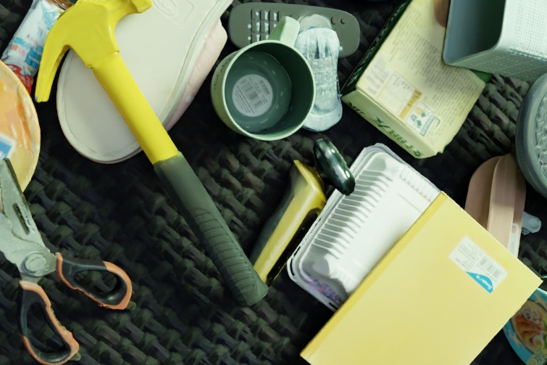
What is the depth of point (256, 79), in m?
0.568
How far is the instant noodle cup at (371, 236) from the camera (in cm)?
67.3
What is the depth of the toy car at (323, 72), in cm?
65.8
